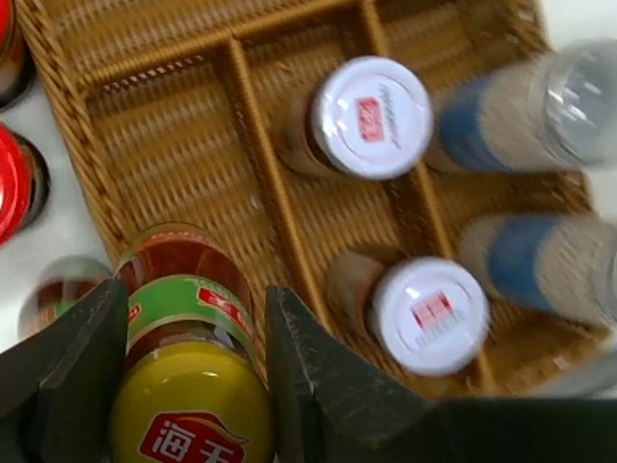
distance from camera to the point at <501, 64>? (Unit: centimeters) 43.0 cm.
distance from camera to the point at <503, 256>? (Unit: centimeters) 40.1 cm.
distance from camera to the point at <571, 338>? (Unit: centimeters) 44.1 cm.
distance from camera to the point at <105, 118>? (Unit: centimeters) 37.4 cm.
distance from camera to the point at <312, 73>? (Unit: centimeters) 41.7 cm.
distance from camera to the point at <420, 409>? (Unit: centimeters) 7.8 cm.
